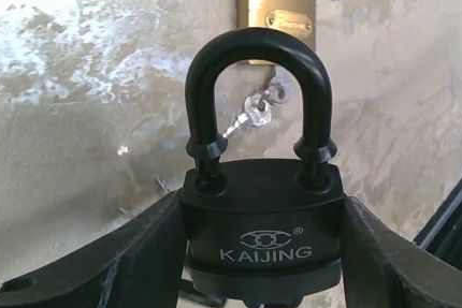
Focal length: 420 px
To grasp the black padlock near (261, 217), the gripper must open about 4.7 cm.
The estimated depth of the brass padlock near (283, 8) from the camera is 23.7 cm.
